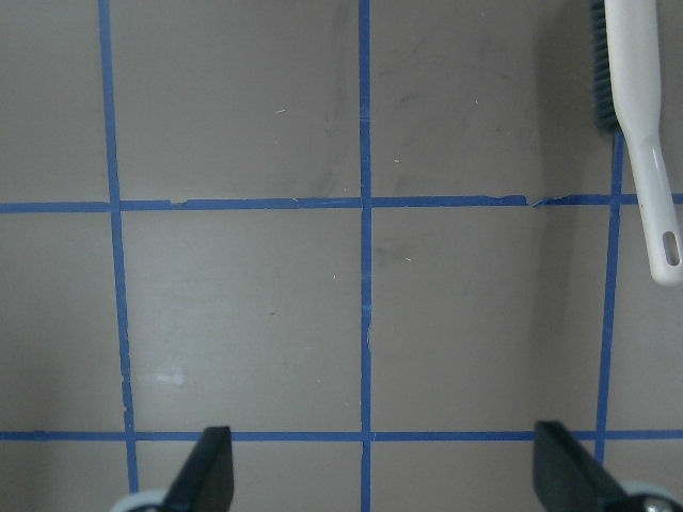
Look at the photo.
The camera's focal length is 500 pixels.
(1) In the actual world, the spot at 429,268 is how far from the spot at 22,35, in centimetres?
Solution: 44.3 centimeters
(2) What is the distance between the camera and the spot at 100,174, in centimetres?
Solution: 47.8 centimeters
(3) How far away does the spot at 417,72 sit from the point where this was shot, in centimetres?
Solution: 45.9 centimeters
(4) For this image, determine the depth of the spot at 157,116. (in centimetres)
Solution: 46.9 centimeters
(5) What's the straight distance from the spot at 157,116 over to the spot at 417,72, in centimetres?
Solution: 24.8 centimeters
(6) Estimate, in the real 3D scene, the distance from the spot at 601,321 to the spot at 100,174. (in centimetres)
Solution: 50.9 centimeters
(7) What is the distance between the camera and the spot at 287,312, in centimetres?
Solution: 49.2 centimeters
